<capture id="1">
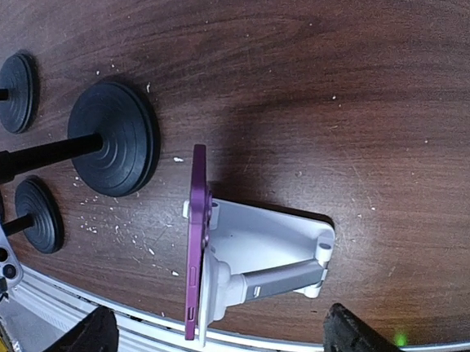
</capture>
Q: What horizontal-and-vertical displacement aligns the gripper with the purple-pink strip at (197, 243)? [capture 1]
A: Move 1.1 centimetres left and 0.2 centimetres up to align with the purple-pink strip at (197, 243).
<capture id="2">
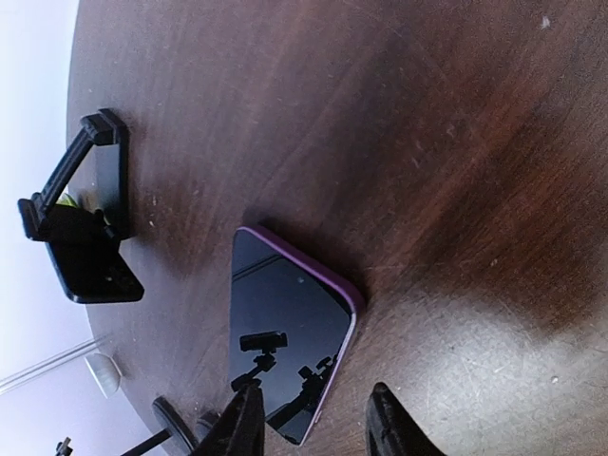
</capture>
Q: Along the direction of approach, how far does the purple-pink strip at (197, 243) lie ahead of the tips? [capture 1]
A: 4.7 centimetres forward.
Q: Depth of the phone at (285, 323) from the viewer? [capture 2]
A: Roughly 14.3 centimetres from the viewpoint.
